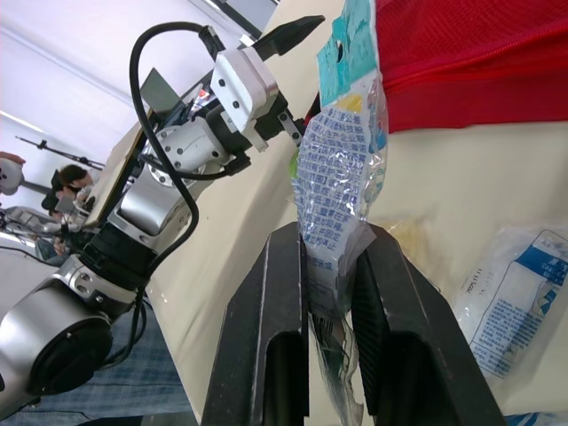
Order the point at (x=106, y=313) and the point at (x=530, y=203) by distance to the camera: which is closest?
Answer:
The point at (x=530, y=203)
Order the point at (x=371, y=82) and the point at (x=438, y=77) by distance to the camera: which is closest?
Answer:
The point at (x=371, y=82)
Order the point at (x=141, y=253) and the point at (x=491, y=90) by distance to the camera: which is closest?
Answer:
The point at (x=491, y=90)
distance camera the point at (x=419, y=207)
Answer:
Roughly 219 mm
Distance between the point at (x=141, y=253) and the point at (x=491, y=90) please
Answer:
Roughly 286 mm
